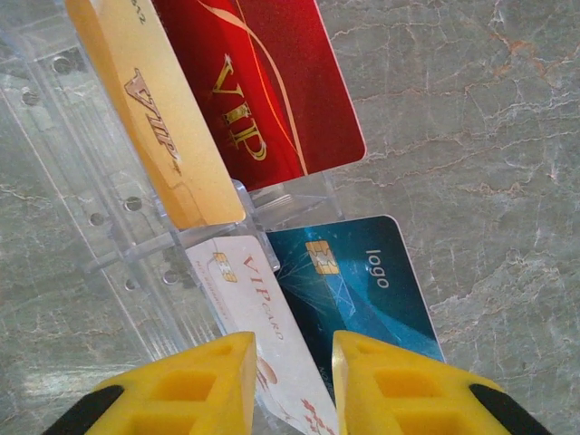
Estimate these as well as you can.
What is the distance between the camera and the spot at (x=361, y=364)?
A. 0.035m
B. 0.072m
B
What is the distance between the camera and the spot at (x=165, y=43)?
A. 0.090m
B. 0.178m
A
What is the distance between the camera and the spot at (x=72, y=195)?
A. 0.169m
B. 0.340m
A
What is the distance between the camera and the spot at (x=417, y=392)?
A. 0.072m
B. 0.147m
A
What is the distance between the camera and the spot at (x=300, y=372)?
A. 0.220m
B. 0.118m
B
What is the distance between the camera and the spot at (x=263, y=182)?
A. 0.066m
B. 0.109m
B
